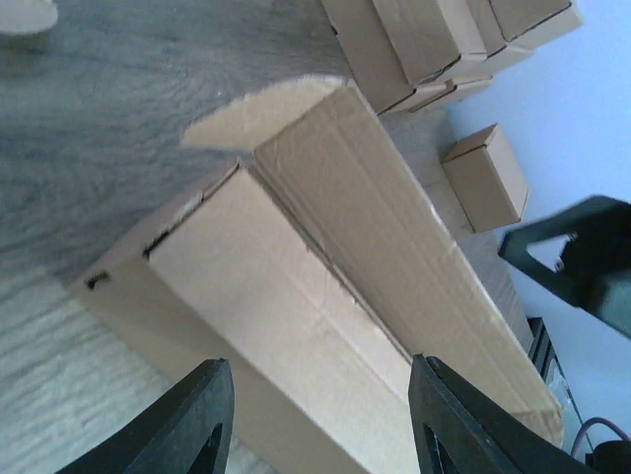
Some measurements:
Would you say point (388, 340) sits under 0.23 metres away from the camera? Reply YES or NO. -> YES
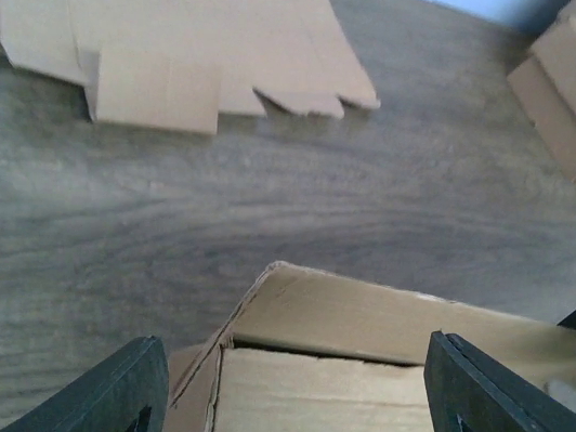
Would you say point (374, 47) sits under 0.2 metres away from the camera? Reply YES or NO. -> NO
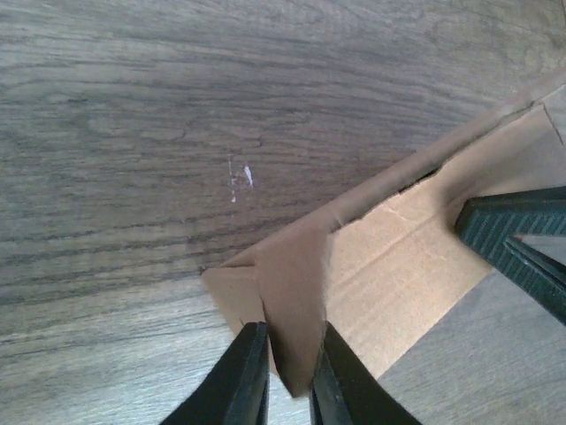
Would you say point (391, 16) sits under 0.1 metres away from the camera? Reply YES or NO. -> NO
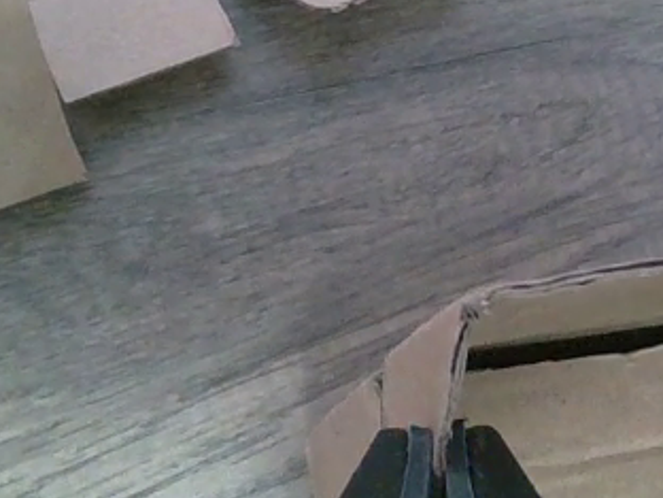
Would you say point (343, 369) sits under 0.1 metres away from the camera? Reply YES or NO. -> NO
